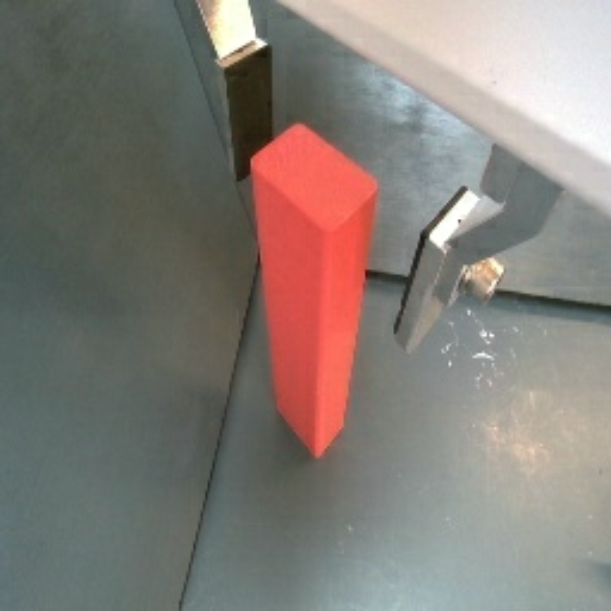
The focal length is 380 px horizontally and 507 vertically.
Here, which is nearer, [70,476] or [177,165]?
[70,476]

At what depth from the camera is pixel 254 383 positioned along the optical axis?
26.2cm

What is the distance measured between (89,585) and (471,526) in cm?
20.3

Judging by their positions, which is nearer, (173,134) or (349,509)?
(349,509)

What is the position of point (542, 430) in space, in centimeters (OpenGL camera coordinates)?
(16.1, -6.1, -24.4)

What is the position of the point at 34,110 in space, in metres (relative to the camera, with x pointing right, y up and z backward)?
(-0.138, 0.077, -0.194)

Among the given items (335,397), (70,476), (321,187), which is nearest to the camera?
(321,187)

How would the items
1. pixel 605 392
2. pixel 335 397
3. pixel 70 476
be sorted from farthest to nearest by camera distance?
pixel 605 392
pixel 335 397
pixel 70 476

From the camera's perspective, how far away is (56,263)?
0.608ft

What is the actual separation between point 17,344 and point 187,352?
8.8cm

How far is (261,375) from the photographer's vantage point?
26.4 centimetres

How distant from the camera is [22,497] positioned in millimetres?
156

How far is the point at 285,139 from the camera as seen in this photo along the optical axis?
0.14 metres

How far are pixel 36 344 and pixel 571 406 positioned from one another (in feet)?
1.05

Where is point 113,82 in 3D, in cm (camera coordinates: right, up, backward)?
(-11.7, 10.7, -23.4)

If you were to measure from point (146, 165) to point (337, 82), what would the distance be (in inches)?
5.77

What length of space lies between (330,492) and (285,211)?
0.15m

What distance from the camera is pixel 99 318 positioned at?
0.640 ft

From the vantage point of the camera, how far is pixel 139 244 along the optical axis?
223mm

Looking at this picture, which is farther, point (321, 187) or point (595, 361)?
point (595, 361)

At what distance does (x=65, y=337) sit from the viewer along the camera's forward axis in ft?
0.59

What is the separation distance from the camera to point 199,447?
224 mm

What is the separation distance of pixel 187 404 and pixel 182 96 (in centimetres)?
17.1
